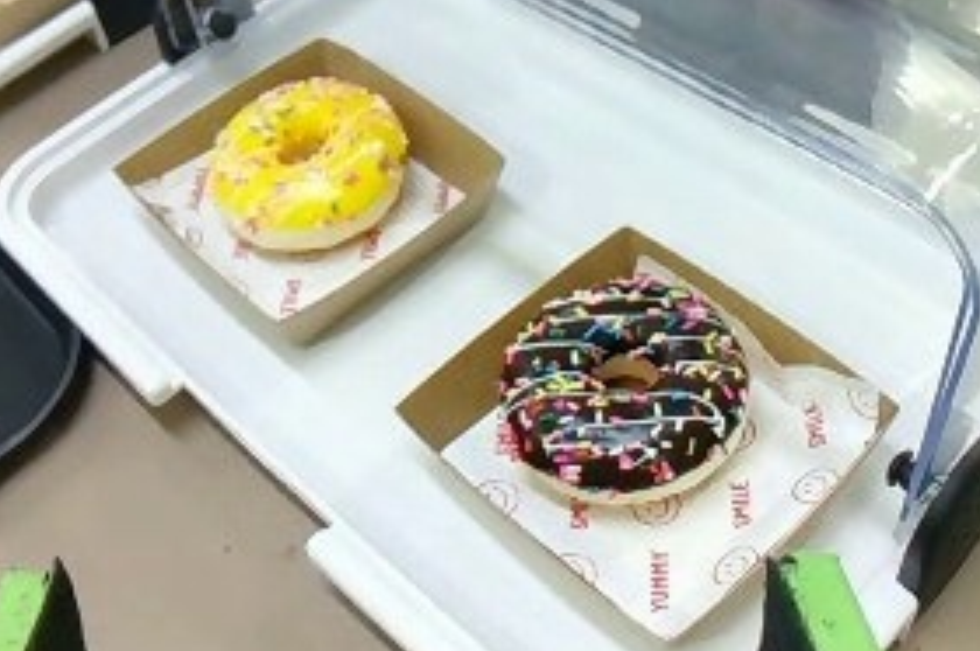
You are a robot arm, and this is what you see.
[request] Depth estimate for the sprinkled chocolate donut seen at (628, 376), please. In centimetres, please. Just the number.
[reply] 46.1
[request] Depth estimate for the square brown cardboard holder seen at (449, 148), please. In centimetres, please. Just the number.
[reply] 58.2
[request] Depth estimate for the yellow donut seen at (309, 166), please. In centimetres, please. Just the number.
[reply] 56.4
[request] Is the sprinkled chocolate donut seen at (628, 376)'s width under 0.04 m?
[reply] No.
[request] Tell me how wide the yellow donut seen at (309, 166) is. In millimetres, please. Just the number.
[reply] 89
